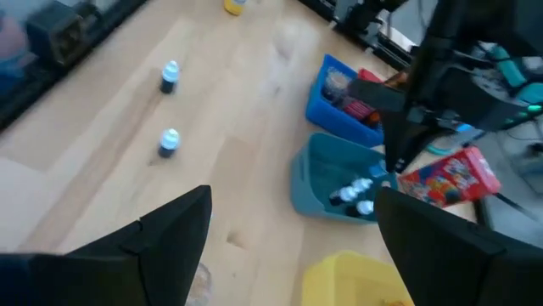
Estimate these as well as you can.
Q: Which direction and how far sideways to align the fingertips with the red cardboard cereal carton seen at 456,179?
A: Something like 27.4 cm to the right.
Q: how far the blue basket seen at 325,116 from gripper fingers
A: It measures 33.5 cm.
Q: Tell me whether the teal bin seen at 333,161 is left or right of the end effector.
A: Right.
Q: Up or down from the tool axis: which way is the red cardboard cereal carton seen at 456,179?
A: You'd move down.
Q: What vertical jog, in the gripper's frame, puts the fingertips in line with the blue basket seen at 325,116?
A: The gripper should go 4.3 cm down.
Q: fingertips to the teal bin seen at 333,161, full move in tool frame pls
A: It's 8.2 cm to the right, 10.1 cm down and 28.1 cm forward.
